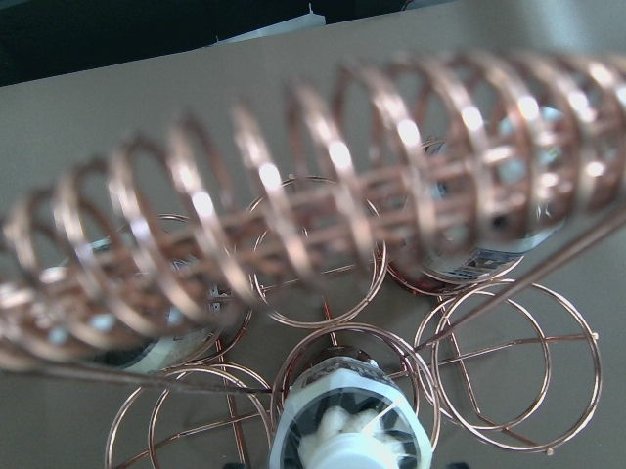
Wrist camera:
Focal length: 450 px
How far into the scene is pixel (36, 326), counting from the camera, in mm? It's 123 millimeters away.
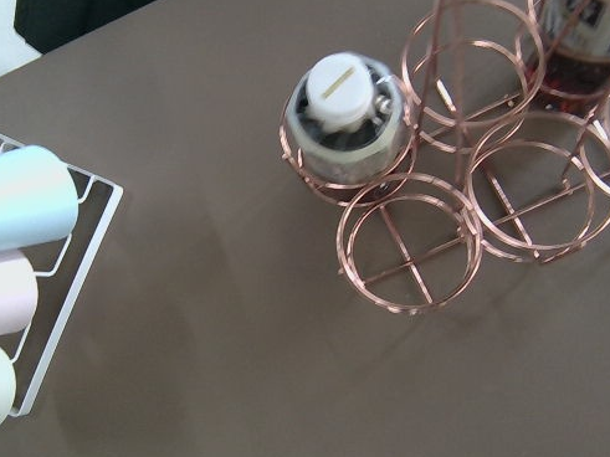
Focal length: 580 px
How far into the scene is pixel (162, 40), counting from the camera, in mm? It's 546 millimeters away.
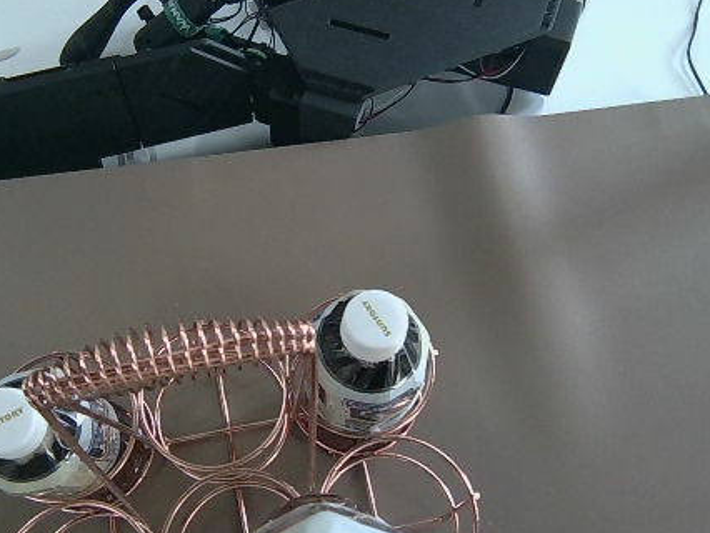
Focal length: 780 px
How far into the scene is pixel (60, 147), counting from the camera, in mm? It's 662 millimeters away.
